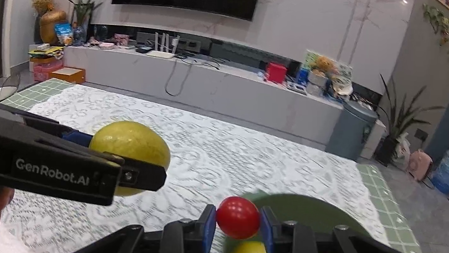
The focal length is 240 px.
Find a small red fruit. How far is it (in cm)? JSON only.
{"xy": [238, 217], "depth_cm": 13.4}
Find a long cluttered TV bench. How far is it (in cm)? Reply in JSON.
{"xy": [210, 81], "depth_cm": 156.0}
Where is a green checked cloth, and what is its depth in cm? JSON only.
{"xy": [391, 205], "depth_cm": 47.3}
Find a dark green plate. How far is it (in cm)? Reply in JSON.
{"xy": [309, 214], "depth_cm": 29.6}
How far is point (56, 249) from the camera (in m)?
0.208
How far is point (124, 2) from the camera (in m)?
1.461
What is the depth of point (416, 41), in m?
1.369
